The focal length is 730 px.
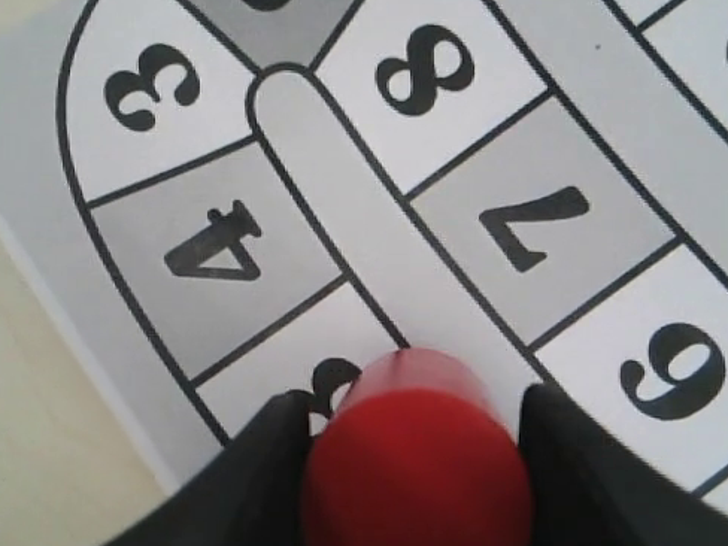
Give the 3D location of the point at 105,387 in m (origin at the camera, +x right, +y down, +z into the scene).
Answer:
(-0.062, 0.027, 0.179)

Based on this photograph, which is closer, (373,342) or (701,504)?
(701,504)

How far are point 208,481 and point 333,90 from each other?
0.12m

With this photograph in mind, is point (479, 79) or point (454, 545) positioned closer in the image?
point (454, 545)

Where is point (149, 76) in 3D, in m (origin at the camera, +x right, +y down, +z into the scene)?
(-0.054, -0.049, 0.187)

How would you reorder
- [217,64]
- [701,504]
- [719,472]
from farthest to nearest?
[217,64] → [719,472] → [701,504]

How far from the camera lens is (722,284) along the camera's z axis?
0.554ft

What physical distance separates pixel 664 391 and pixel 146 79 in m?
0.15

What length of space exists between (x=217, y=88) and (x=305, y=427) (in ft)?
0.35

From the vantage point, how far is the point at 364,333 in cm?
17.5

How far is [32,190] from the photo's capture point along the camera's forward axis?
186 mm

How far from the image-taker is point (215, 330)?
178 mm

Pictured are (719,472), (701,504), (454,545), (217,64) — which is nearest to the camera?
(701,504)

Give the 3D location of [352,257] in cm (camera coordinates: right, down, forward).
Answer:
(-0.3, -0.4, 17.8)

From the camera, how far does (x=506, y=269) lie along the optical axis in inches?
6.85

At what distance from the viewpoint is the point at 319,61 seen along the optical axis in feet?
0.60

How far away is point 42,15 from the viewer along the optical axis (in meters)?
0.19

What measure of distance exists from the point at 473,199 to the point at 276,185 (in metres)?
0.05

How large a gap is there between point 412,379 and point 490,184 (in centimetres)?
7.3

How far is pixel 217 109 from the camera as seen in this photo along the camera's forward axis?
0.606 ft

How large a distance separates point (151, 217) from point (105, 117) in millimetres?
28

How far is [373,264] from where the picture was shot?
6.97 inches
